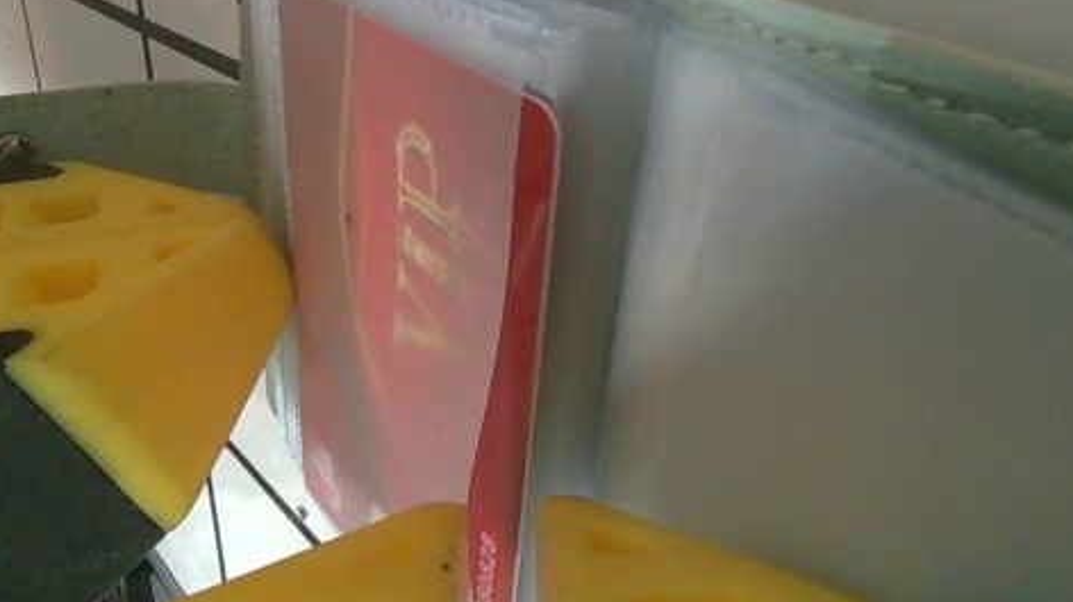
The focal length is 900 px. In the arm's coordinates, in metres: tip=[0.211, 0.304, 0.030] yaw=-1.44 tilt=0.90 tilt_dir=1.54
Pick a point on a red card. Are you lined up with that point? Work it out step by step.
Red card: pixel (421, 160)
Where the gripper would land if it went straight down: (521, 535)
Error right in the picture ≈ -0.016 m
Error up in the picture ≈ 0.037 m
Picture right, in the arm's axes = (cos(yaw), sin(yaw)) = (cos(-1.44), sin(-1.44)) = (0.130, -0.991)
Picture up, in the arm's axes = (-sin(yaw), cos(yaw)) = (0.991, 0.130)
Move = error right × picture right + error up × picture up = -0.016 × (0.130, -0.991) + 0.037 × (0.991, 0.130) = (0.035, 0.021) m
Goal = tip + move = (0.211, 0.304) + (0.035, 0.021) = (0.246, 0.325) m
Length of the move = √(0.035² + 0.021²) = 0.041 m
Lined up (within 0.02 m)? 0.041 ≥ 0.02, so no
